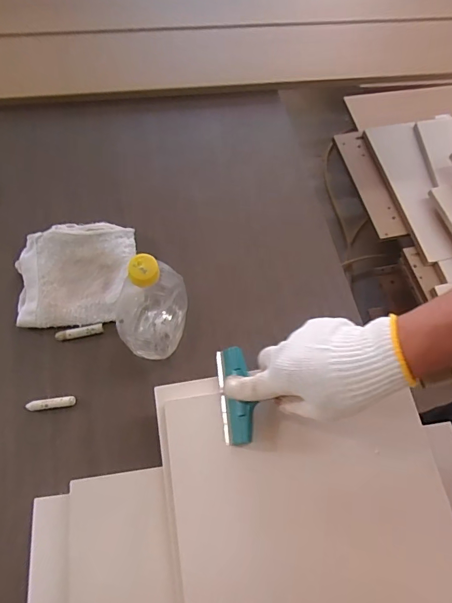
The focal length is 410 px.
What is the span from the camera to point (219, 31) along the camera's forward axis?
0.845 meters

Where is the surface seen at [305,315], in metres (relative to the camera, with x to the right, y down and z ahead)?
(0.117, 0.020, 0.612)

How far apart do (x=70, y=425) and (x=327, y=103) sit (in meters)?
1.457

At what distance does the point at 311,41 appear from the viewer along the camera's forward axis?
0.904 m

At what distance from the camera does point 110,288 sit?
58.8cm

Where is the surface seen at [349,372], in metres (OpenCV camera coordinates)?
(0.101, 0.058, 0.340)

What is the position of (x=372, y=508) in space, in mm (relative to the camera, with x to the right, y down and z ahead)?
(148, 208, 417)

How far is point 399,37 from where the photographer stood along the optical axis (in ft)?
3.157

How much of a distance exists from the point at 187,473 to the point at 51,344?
274mm

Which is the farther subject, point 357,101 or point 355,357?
point 357,101

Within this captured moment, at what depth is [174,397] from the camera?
17.75 inches

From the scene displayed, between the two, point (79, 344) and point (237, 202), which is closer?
point (79, 344)

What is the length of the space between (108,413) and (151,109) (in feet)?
1.724

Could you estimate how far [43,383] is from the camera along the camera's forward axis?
1.784 ft

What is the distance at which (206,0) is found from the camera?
2.940ft

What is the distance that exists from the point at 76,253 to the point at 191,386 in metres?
0.286

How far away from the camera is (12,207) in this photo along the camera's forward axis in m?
0.644

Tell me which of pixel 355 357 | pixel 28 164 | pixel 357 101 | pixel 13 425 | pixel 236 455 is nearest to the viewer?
pixel 355 357

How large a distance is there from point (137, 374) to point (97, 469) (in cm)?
12.4

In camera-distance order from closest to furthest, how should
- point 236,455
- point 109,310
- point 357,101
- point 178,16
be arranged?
1. point 236,455
2. point 109,310
3. point 178,16
4. point 357,101

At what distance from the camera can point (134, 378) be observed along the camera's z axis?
55.3 centimetres

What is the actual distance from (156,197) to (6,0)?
64.2 cm

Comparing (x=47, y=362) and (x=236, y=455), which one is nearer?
(x=236, y=455)
